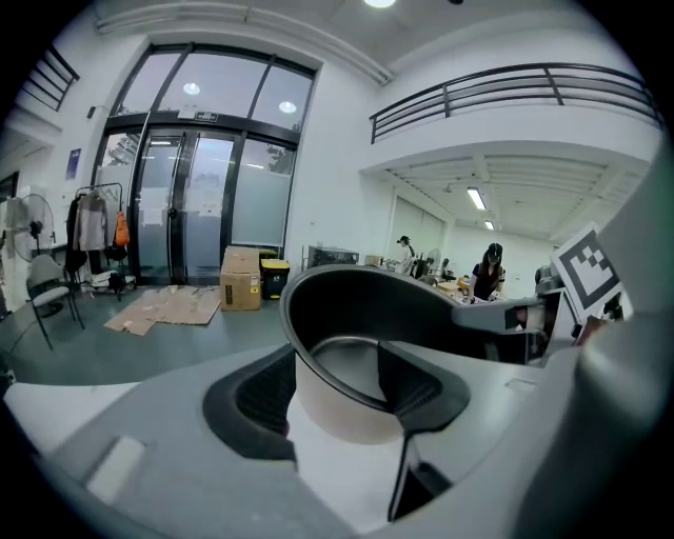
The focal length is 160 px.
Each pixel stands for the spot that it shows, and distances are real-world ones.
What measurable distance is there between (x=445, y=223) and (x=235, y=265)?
654.1 cm

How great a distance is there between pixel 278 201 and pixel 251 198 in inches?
17.77

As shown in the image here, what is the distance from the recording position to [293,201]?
2.376m

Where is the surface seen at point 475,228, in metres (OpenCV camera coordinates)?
(5.233, -1.427, 4.726)

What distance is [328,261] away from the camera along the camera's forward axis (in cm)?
200.3

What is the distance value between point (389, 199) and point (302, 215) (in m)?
2.071

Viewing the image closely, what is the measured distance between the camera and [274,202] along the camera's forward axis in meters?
2.447

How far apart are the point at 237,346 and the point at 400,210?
4169 millimetres

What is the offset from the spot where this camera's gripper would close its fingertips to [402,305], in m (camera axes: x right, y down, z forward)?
(0.071, -0.007, 0.067)

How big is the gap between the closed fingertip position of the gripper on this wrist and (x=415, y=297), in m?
0.105

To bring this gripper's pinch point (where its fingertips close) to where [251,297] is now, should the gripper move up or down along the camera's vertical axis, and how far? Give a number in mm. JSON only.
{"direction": "down", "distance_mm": 316}

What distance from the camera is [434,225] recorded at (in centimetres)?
484.9

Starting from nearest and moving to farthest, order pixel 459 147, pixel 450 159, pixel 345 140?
1. pixel 459 147
2. pixel 450 159
3. pixel 345 140

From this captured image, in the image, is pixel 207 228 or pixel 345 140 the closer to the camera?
pixel 207 228

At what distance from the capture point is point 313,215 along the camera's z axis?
255.0 centimetres

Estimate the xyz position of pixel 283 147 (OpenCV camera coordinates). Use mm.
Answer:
(-869, -2008, 2234)

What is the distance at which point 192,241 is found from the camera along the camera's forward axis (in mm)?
1911

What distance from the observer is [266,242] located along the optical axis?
101.28 inches

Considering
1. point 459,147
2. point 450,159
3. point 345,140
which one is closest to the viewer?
point 459,147

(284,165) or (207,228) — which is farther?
(284,165)

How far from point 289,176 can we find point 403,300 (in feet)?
9.501

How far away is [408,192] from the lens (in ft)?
11.866

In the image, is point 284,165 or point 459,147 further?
point 284,165

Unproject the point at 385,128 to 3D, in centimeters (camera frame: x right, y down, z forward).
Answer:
(93.4, -256.6, 231.9)

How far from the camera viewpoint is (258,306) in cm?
185.6

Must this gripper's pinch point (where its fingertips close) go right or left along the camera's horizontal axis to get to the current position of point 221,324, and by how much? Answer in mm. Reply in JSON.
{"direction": "left", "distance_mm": 1213}

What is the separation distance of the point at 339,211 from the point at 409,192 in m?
2.200
